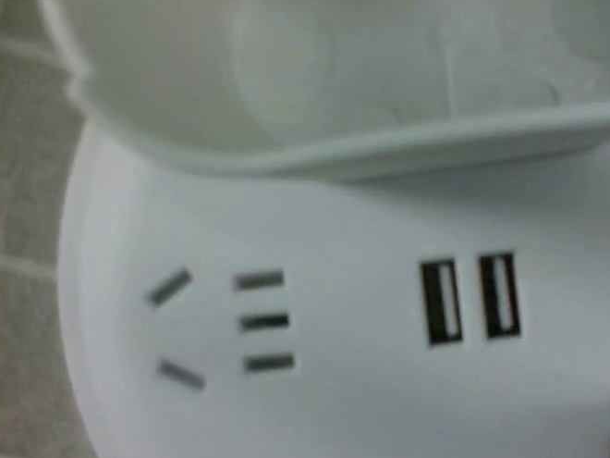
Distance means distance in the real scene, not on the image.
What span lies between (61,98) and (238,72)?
4.6 cm

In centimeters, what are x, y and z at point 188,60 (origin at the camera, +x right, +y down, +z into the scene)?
(-1.5, -2.2, 11.1)

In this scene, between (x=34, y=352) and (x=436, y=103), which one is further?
(x=34, y=352)

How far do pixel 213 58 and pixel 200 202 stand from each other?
0.021 meters

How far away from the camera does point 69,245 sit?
135mm

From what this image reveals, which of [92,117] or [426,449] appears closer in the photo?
[92,117]

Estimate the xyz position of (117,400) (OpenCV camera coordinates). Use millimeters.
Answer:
(-29, 27, 133)

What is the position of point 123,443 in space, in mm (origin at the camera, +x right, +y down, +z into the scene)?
(-29, 34, 134)

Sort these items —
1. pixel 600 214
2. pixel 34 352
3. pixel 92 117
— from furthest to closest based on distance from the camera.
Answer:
pixel 34 352
pixel 600 214
pixel 92 117

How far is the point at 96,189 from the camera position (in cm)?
13.3

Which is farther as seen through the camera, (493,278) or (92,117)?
(493,278)

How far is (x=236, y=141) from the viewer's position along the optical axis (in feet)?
0.375

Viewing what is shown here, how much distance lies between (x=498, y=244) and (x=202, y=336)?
1.84 inches

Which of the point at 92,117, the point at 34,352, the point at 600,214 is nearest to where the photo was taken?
the point at 92,117

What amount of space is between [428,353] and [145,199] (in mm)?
48

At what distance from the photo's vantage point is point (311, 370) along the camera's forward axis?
0.126 m

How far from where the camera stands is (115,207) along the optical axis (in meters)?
0.131

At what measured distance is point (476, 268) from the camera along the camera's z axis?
120mm

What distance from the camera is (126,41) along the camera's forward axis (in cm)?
9.2

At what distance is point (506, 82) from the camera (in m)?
0.121

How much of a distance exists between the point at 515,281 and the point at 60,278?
71 millimetres

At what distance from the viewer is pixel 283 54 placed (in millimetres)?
126
